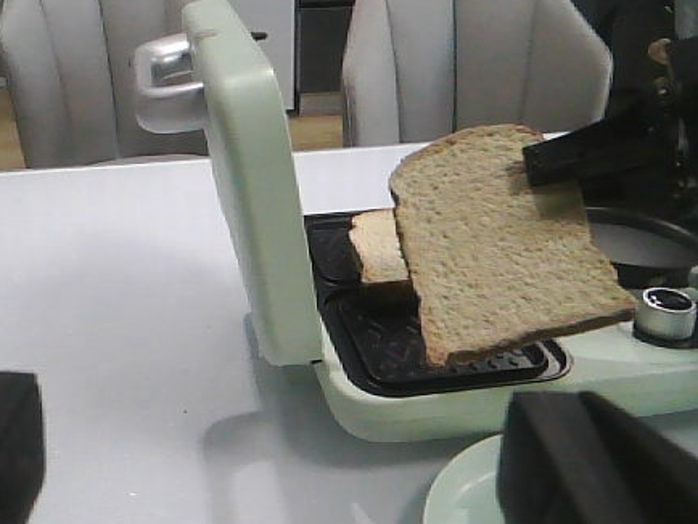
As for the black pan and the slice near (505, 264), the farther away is the black pan.
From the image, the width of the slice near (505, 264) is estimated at 9.5 centimeters.
